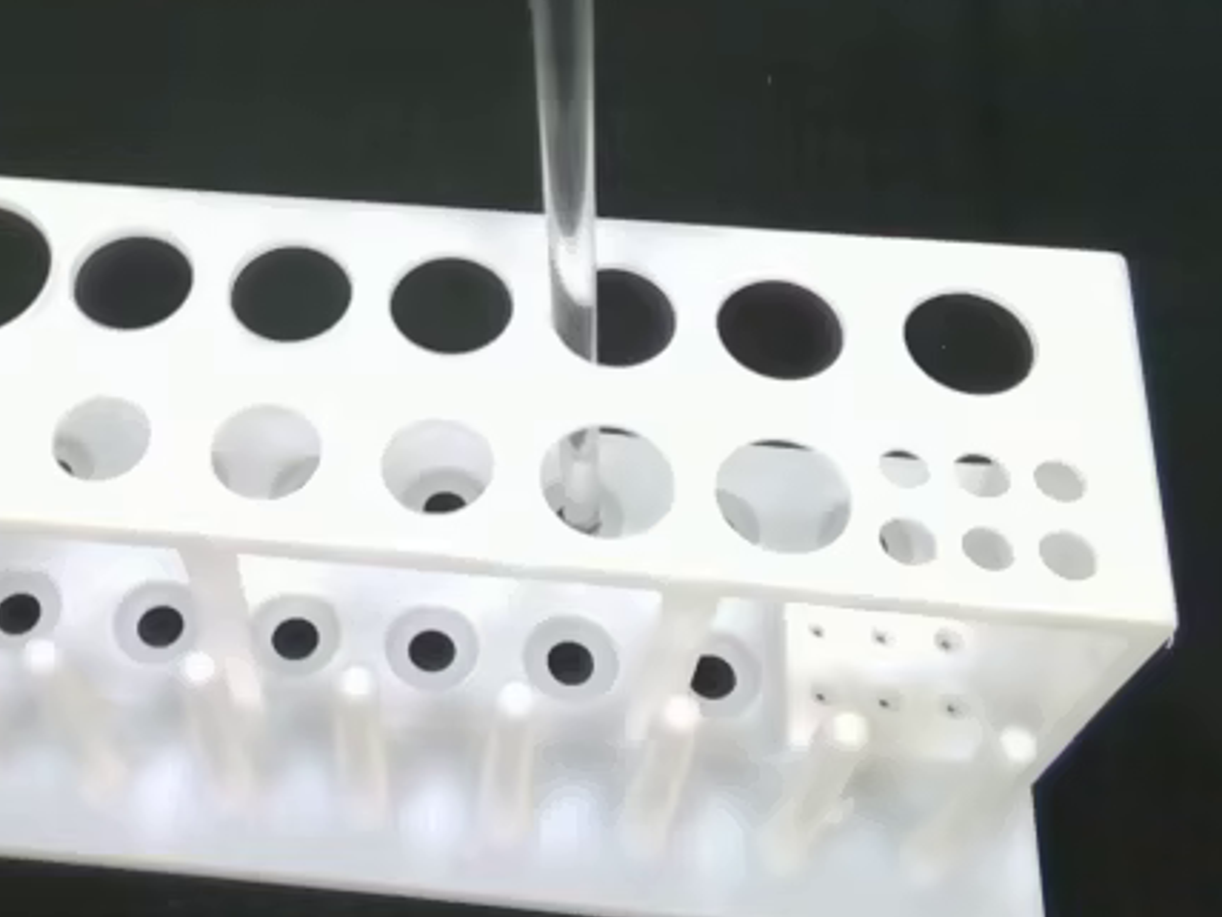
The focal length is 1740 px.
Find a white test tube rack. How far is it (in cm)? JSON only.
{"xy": [215, 598], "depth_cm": 30.7}
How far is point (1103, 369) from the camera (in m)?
0.29
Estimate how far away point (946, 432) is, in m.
0.29
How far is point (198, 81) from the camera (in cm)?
44.6
